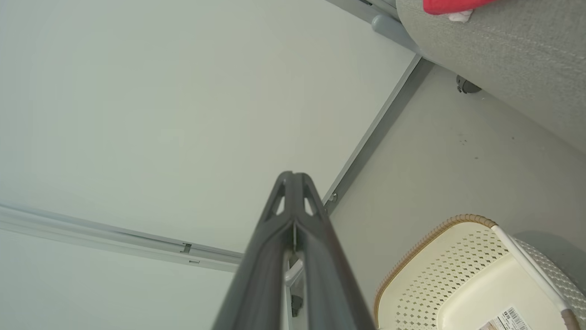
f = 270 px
1. Tell me the distance from the viewpoint to point column 284, row 120. Reply in plain English.
The depth is 84.9 cm.
2. What is the distance between the camera and the basket at pixel column 418, row 292? Reply in plain English.
I'd say 52.7 cm.
3. How far is point column 187, row 234 from where the picture was taken? Reply in plain English.
108.7 cm.
4. Which of point column 102, row 302 and point column 532, row 57 is the camera farther from? Reply in plain English.
Point column 102, row 302 is the farther one.
5. Point column 318, row 88 further away than point column 65, row 222? Answer yes or no.
No.
6. Give me the depth of point column 378, row 92. Reply in plain English.
It's about 82.3 cm away.
